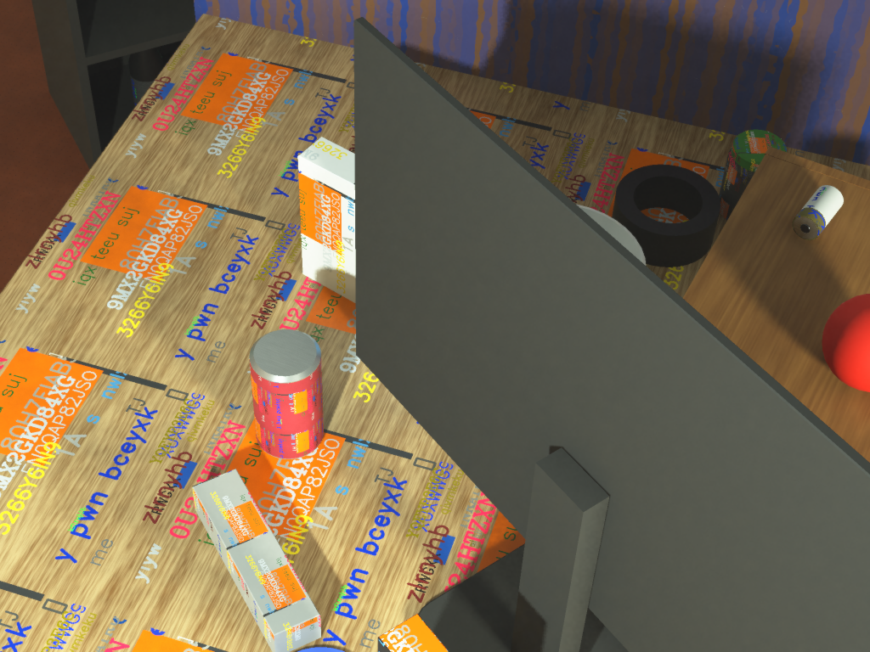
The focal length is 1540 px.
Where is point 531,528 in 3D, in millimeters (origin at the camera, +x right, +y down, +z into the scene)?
(75, 158, 1199)

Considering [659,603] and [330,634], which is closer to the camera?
[659,603]

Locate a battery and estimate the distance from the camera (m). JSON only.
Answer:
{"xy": [817, 212], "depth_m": 1.347}

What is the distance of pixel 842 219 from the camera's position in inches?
54.32

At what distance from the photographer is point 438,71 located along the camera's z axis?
6.241 ft

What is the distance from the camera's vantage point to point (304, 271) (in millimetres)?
1652

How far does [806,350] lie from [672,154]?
585mm

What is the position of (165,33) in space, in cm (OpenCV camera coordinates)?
(-45.0, -48.8, 257.1)

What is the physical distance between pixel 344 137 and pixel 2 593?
69.3 centimetres

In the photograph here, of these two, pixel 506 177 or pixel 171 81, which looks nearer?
pixel 506 177

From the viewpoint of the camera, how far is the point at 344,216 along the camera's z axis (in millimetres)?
1549

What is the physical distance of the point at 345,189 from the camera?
4.988 feet

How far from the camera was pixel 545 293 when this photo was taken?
42.42 inches

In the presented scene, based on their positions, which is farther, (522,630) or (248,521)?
(248,521)

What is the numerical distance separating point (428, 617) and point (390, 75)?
0.501 meters

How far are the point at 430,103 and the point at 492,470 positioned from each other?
0.336 metres

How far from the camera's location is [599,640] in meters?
1.353

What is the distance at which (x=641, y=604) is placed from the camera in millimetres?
1160
